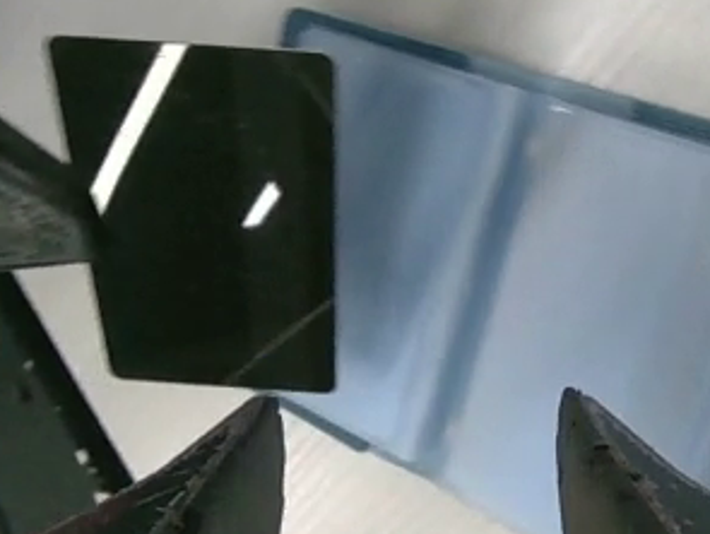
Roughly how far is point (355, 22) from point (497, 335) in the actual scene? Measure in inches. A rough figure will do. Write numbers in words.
four inches
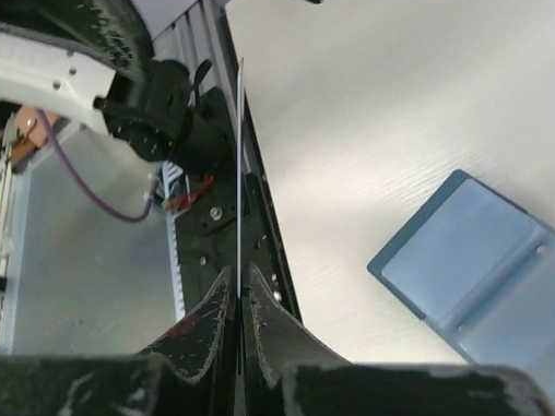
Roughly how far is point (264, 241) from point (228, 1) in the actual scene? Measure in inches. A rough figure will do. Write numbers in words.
eighteen inches
